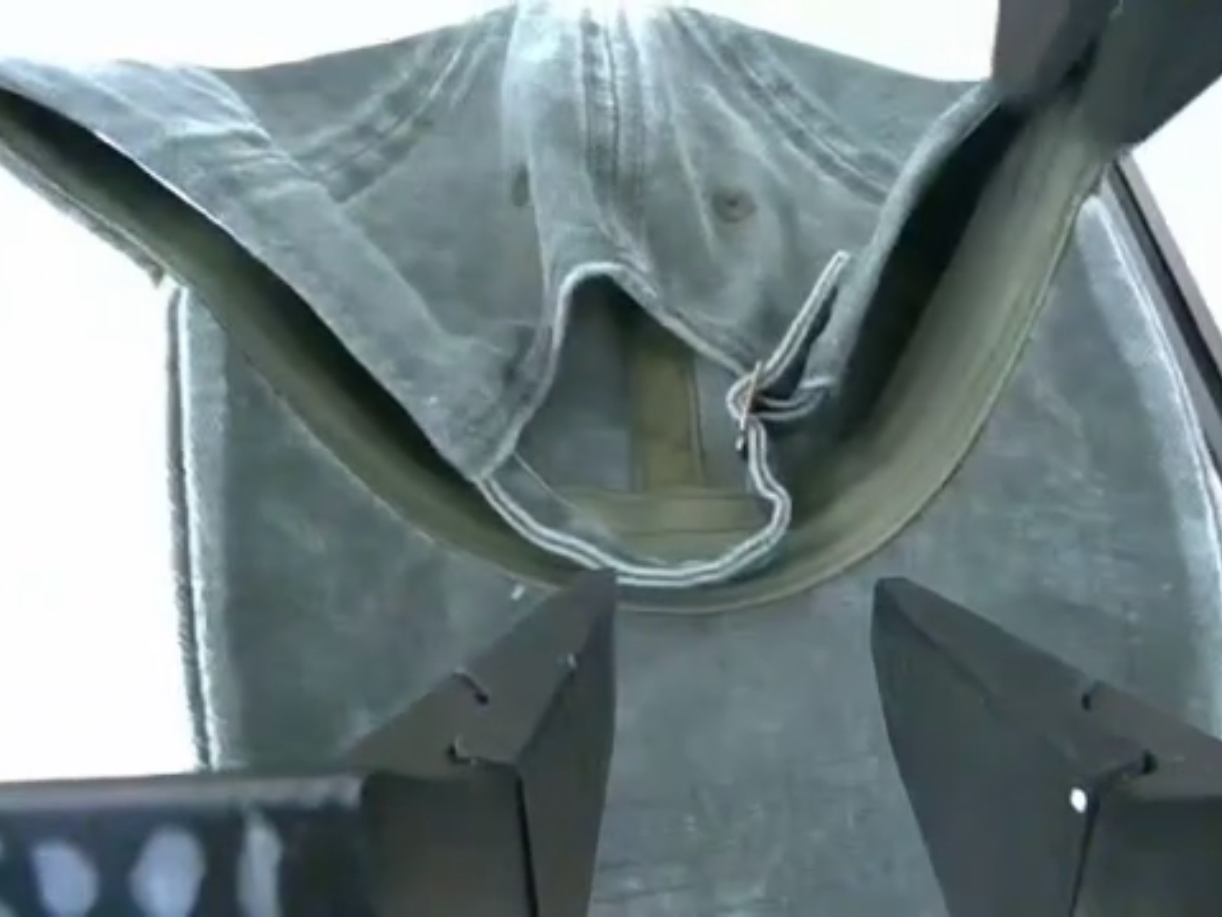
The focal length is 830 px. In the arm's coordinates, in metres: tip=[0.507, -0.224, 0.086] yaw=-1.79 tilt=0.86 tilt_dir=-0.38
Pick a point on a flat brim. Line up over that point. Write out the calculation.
Flat brim: at (726, 739)
Going straight down, the gripper lands at: (708, 672)
Error right in the image ~ 0.003 m
Error up in the image ~ -0.011 m
Image right, in the arm's axes = (cos(yaw), sin(yaw)) = (cos(-1.79), sin(-1.79)) = (-0.217, -0.976)
Image up, in the arm's axes = (-sin(yaw), cos(yaw)) = (0.976, -0.217)
Move = error right * image right + error up * image up = 0.003 * (-0.217, -0.976) + (-0.011) * (0.976, -0.217) = (-0.011, -0.001) m
Goal = tip + move = (0.507, -0.224) + (-0.011, -0.001) = (0.496, -0.225) m
Length of the move = sqrt((-0.011)**2 + (-0.001)**2) = 0.011 m
Lined up before the move (within 0.02 m)? 0.011 < 0.02, so yes
